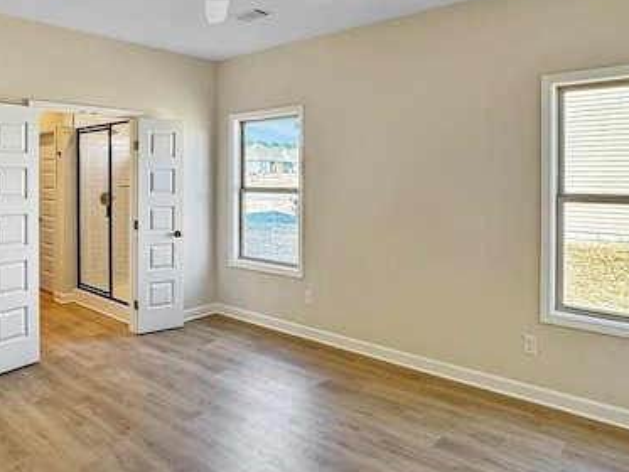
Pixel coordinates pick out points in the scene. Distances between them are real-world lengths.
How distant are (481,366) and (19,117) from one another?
4.07m

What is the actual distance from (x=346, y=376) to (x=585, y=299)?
1768 millimetres

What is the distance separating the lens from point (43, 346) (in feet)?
15.9

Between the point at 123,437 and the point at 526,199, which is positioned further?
the point at 526,199

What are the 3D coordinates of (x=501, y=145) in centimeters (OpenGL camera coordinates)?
(130, 61, -406)

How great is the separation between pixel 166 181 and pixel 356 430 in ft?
11.1

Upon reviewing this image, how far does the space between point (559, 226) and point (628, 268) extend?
49 cm

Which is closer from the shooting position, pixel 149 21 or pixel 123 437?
pixel 123 437

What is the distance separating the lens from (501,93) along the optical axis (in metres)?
4.07

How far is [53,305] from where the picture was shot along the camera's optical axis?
6606 millimetres

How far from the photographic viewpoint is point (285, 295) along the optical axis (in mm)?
5519

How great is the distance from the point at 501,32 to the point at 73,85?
11.4 feet

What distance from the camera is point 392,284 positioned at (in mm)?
4669

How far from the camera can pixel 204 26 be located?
4771 mm

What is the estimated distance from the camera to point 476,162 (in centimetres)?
418

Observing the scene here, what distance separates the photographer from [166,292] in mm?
5543

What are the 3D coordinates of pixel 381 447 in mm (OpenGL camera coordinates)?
(387, -1234, -3068)

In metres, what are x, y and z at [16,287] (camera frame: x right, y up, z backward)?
(-2.45, -0.42, -4.20)

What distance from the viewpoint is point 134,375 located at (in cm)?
414

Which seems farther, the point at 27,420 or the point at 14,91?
the point at 14,91

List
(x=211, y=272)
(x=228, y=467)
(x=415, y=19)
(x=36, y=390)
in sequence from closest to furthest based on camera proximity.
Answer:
(x=228, y=467) → (x=36, y=390) → (x=415, y=19) → (x=211, y=272)

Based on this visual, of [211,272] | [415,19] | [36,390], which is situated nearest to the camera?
[36,390]

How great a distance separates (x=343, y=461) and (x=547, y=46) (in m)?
2.98
